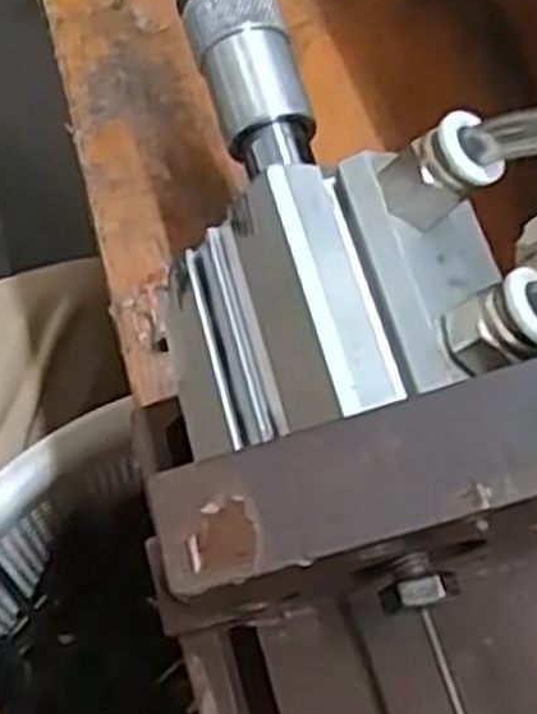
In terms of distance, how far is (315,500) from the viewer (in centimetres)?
16.1

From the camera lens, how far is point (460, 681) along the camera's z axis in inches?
8.48

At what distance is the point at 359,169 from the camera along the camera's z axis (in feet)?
0.618

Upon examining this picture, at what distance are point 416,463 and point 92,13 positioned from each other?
21.5cm

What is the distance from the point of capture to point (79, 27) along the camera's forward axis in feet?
1.011

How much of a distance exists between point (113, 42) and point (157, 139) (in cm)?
4.1

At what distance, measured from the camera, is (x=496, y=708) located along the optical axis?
0.700ft

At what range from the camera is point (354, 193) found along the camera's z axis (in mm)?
188

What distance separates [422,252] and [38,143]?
1.170 meters

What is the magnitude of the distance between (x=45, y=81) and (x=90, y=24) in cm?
97.7

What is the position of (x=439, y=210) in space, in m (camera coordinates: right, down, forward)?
(0.031, -0.028, 0.184)

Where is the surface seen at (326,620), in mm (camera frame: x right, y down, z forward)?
(12, 55, 223)

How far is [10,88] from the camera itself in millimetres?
1226

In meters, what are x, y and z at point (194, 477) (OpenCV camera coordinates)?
(-0.012, 0.019, 0.164)

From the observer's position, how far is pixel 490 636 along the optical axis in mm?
217

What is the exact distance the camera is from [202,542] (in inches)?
6.38
